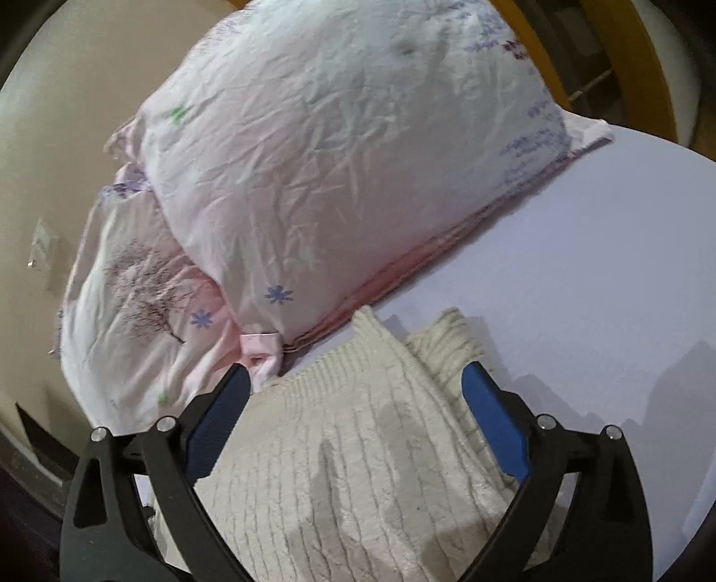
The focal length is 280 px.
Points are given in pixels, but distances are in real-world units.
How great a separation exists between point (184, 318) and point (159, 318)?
0.105ft

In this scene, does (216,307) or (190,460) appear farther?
(216,307)

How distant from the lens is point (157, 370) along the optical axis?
265 millimetres

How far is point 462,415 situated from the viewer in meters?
0.107

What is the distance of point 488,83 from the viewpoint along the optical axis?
11.8 cm

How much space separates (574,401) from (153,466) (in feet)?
0.507

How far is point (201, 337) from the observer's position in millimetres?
261

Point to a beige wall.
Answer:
[67, 134]

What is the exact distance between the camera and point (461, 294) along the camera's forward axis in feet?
0.544

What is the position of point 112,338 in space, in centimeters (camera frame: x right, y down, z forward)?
(-28.1, 4.2, 25.1)

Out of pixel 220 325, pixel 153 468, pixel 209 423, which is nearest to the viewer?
pixel 153 468

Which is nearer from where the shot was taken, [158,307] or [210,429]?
[210,429]

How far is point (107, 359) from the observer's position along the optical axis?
256 millimetres

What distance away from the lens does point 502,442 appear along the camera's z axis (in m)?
0.069

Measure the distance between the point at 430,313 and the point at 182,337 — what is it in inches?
9.77

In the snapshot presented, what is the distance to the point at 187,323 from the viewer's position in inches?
10.34

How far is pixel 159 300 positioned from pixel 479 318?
298 mm

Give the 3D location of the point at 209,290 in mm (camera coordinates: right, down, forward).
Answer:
(-136, -13, 260)
